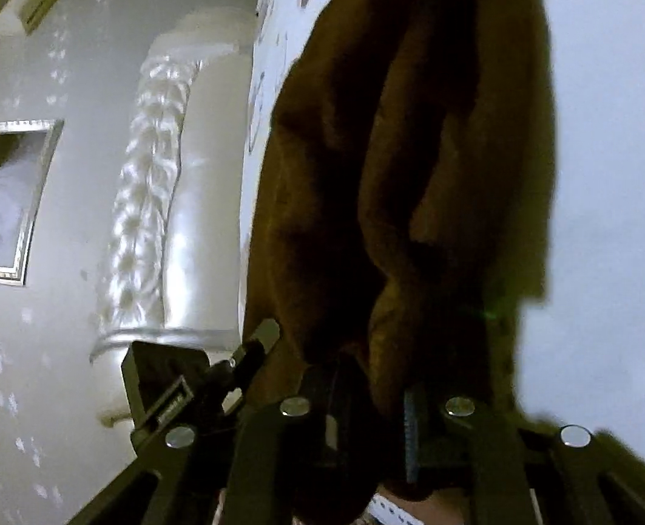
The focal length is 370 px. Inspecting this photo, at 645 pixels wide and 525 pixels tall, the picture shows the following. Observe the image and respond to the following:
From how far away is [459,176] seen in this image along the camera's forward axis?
0.315 feet

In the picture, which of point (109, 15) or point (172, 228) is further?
point (109, 15)

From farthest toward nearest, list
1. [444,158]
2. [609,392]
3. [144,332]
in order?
[144,332] → [444,158] → [609,392]

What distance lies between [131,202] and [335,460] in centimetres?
150.6

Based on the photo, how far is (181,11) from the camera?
186.9 centimetres

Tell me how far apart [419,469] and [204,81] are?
173.2 centimetres

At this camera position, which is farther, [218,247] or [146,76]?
[146,76]

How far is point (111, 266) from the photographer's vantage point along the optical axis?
49.54 inches

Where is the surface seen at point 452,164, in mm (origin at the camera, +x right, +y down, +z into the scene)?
(36, -27, 96)

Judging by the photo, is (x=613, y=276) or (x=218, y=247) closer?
(x=613, y=276)

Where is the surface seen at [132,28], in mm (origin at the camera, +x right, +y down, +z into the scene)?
(-1276, -1428, 1804)

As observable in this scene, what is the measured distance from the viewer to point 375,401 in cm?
9.7

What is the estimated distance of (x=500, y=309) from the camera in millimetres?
111

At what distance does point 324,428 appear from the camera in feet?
0.27

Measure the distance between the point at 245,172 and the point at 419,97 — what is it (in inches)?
47.00

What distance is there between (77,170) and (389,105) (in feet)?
6.41

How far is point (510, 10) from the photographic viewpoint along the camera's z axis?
0.09m

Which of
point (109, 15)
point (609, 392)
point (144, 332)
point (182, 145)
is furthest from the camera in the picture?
point (109, 15)

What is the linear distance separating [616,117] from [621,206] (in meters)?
0.02

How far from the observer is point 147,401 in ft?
0.85

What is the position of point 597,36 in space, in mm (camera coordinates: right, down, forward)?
(68, -57, 62)

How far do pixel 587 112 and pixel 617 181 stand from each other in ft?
0.07

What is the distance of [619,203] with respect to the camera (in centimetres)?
6.4
